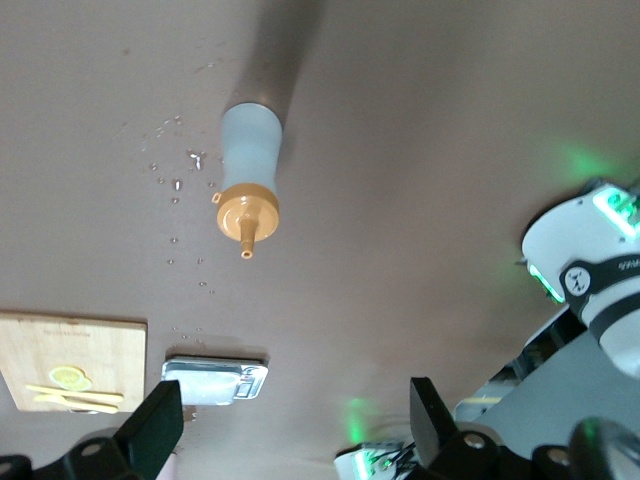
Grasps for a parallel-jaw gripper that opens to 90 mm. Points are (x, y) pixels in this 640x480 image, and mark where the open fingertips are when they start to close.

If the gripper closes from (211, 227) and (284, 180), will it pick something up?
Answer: Yes

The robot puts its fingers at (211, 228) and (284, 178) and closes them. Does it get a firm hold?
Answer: Yes

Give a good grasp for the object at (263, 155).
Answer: [[205, 199], [290, 202]]

